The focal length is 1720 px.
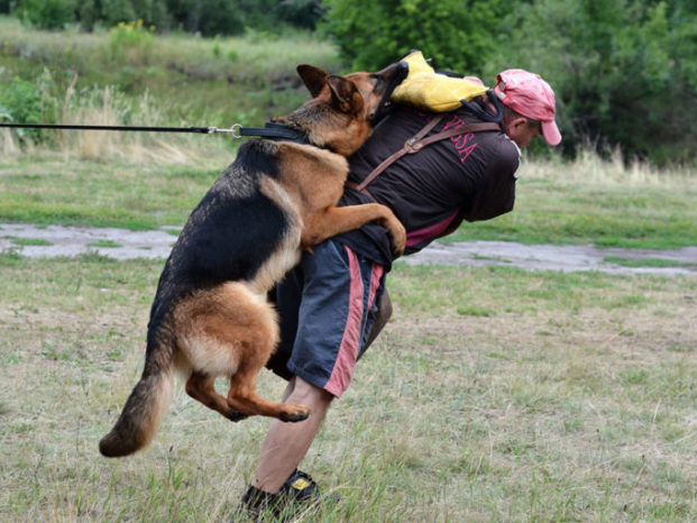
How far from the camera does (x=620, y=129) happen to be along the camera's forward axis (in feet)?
221

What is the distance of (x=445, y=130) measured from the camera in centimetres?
715

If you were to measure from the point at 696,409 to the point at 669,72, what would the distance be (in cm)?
5483

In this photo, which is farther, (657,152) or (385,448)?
(657,152)

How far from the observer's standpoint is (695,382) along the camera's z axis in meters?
11.8

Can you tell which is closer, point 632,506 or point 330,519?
point 330,519

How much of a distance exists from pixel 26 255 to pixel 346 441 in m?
9.45

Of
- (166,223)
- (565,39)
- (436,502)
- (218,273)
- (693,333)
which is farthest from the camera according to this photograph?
(565,39)

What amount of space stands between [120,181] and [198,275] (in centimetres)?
2196

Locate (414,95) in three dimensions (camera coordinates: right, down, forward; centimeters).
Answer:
(28, -70, 721)

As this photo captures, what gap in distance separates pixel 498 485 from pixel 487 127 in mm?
2052

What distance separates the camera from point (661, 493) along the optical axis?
8.50 m

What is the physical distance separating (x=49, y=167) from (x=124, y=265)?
40.9 ft

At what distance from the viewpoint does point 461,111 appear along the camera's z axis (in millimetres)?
7230

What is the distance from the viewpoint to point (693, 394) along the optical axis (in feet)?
37.5

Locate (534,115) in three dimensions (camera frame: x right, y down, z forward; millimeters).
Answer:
(818, -643, 7519)

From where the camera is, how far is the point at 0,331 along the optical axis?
1241cm

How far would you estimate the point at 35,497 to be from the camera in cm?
723

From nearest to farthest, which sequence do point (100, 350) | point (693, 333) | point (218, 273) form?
point (218, 273) → point (100, 350) → point (693, 333)

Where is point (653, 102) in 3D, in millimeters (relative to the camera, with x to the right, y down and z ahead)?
(12481, -6493, 70002)

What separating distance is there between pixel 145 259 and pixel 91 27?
55.3 m

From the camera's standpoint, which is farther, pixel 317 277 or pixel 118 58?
pixel 118 58

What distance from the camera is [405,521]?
7365mm
